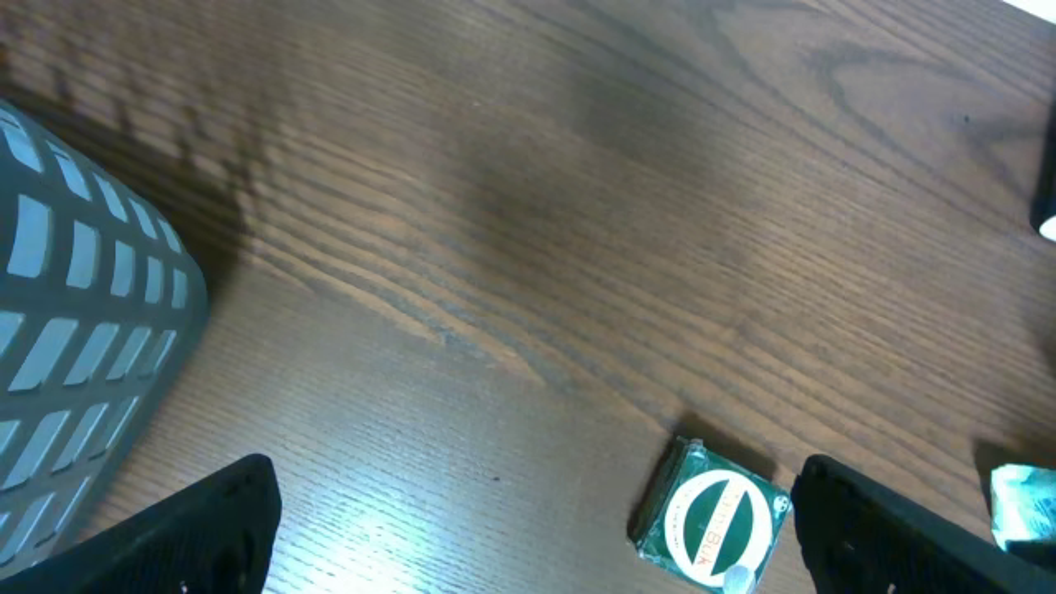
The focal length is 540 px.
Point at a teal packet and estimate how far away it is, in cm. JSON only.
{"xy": [705, 527], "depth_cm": 26.6}
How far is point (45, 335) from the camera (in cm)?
15.9
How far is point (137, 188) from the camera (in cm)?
28.8
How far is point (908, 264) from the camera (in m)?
0.326
